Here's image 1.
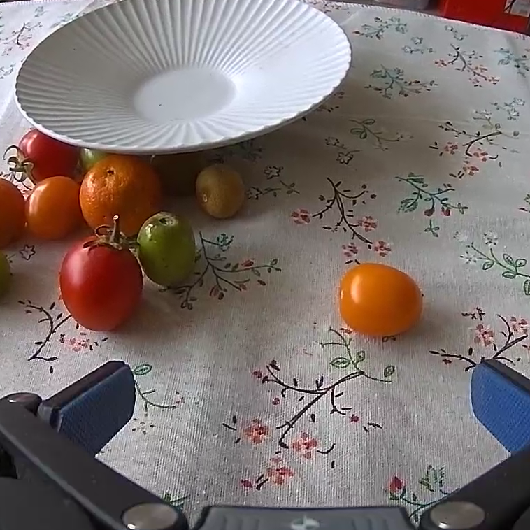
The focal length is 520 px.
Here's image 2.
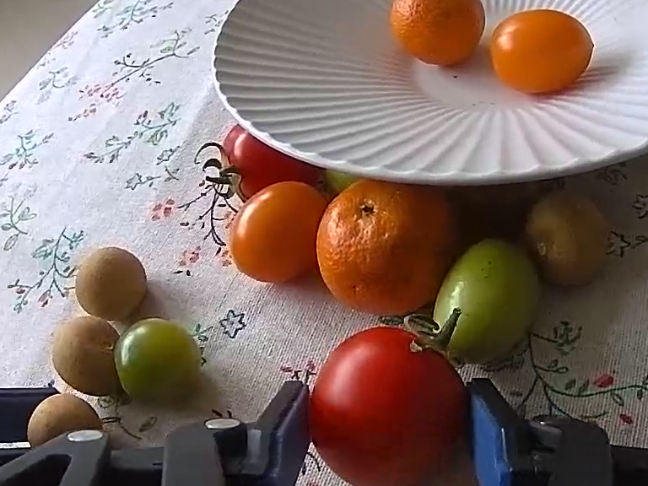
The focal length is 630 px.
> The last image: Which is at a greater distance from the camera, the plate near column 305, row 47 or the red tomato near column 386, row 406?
plate
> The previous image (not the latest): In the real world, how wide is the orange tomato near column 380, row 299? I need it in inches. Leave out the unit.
1.5
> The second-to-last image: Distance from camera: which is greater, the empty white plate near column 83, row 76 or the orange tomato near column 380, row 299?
empty white plate
